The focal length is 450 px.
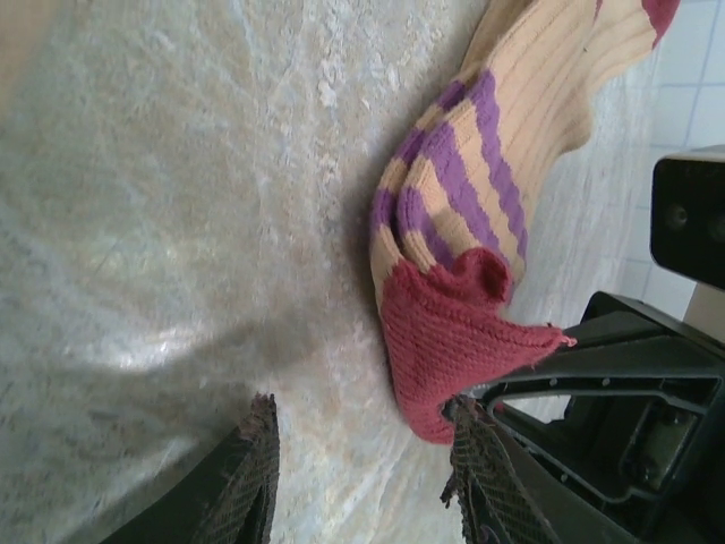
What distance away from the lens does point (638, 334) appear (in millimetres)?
152

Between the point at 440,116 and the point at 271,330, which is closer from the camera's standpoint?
the point at 271,330

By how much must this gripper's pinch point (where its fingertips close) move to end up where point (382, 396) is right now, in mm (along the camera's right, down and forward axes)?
(5, 5, 42)

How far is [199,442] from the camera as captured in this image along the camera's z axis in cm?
8.7

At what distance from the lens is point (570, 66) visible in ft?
0.557

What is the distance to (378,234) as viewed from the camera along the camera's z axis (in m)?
0.106

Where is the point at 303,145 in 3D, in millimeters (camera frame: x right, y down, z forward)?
(-12, -26, 91)

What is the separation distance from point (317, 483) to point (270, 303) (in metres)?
0.058

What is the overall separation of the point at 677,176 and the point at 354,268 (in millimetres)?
119

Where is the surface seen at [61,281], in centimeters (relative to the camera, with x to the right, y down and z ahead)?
(-4.2, 0.1, 6.2)

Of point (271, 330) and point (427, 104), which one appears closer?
point (271, 330)

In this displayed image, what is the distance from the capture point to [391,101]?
110 millimetres

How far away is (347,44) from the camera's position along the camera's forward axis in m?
0.095

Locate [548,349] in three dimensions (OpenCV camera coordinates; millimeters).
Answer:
(46, 19, 109)

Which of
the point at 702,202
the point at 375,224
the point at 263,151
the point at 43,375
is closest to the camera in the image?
the point at 43,375

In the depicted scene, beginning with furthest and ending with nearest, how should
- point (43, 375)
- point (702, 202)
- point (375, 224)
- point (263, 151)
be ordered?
point (702, 202) > point (375, 224) > point (263, 151) > point (43, 375)

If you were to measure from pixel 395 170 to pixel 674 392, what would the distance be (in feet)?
0.343

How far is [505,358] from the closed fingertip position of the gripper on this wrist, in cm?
3.8

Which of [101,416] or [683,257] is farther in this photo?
[683,257]

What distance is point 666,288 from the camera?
52.5 cm

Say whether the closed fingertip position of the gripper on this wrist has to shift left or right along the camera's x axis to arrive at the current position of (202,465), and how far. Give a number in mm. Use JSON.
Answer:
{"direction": "left", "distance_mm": 26}

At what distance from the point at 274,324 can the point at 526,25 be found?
0.115 m

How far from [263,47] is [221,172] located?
2.4cm

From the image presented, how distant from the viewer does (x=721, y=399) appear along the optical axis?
12.5cm

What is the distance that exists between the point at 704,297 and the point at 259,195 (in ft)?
0.551

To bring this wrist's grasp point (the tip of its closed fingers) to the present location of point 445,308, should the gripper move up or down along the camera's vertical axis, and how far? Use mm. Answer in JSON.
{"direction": "up", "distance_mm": 25}

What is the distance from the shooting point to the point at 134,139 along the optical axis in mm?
65
